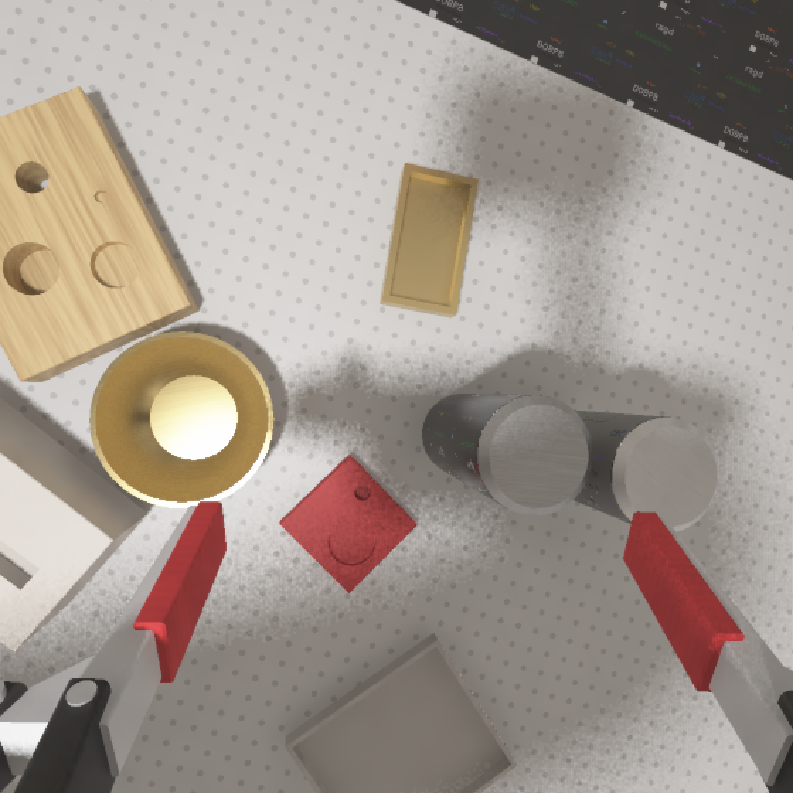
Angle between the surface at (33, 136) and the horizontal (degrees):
0
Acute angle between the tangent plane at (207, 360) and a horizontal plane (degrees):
51
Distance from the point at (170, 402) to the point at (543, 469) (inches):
9
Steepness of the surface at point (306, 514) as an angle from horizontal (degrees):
0
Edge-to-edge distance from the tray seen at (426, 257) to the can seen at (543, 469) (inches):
2
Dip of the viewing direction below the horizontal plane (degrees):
81
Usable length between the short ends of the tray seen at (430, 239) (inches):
3
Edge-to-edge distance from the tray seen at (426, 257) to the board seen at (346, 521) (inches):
4
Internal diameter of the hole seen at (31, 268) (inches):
1
